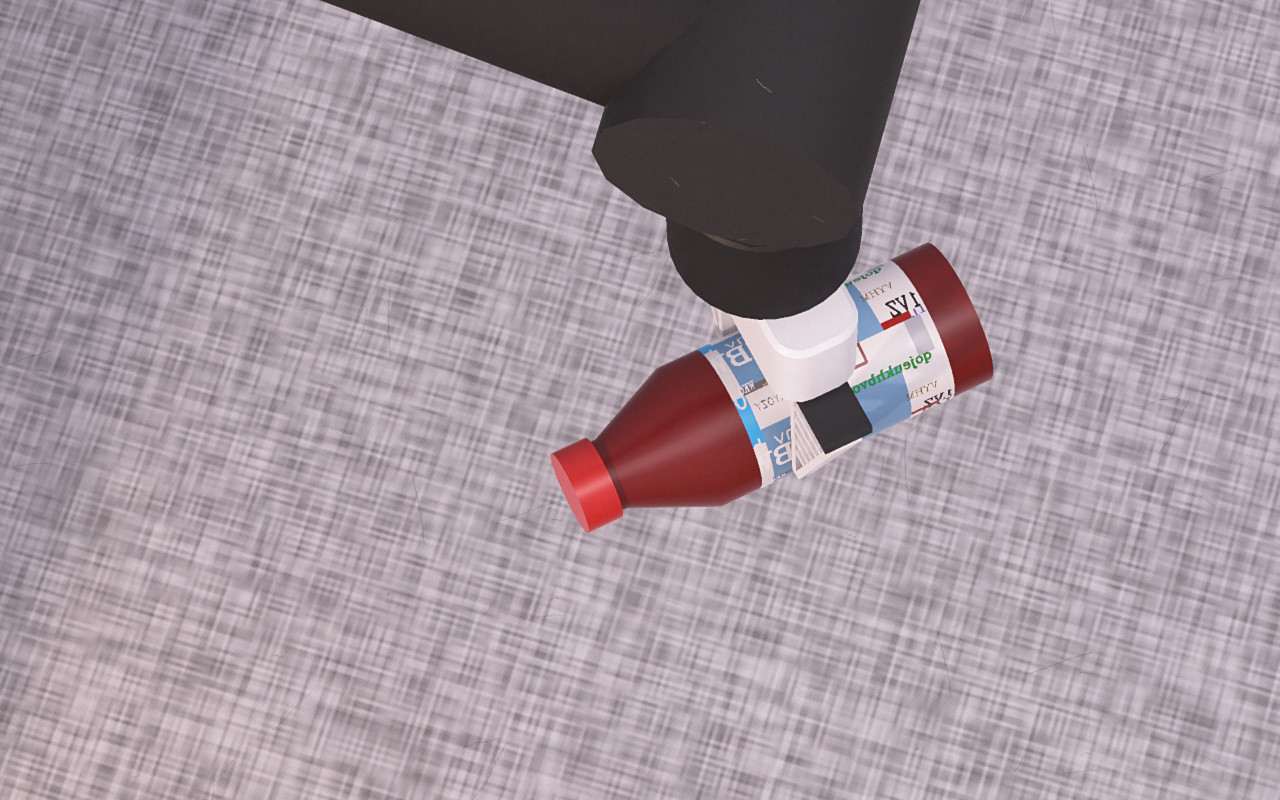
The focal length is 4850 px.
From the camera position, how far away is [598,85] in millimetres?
1393

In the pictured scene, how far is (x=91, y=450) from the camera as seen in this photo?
253.0 centimetres

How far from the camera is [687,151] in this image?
1386 millimetres

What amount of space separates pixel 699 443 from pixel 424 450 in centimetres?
90.7

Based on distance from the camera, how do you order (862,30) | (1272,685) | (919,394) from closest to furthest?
1. (862,30)
2. (919,394)
3. (1272,685)

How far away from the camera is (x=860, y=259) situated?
8.420ft

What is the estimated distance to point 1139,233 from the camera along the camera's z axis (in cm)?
257.1

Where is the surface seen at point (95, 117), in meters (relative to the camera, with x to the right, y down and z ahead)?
(-0.292, -0.152, 2.600)

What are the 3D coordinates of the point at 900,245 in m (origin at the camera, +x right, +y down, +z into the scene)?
(0.138, -0.082, 2.569)

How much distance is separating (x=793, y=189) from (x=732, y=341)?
262mm

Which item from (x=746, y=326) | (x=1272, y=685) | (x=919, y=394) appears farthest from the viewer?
(x=1272, y=685)

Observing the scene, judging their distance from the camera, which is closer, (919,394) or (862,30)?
(862,30)

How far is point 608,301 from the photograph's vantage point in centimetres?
255.9

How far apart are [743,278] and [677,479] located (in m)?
0.162

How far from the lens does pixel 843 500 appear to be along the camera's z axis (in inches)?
99.08

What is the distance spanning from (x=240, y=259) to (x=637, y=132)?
1.205 meters

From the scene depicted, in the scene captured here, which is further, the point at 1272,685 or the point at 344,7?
the point at 1272,685

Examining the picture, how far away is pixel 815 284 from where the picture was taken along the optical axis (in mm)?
1504

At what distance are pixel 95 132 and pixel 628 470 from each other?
1.014m

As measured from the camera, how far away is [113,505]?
99.17 inches

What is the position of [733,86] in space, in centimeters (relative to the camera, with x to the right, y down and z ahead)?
(2.6, -8.9, 136.8)

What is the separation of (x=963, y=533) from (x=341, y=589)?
0.323m

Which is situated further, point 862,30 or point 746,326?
point 746,326
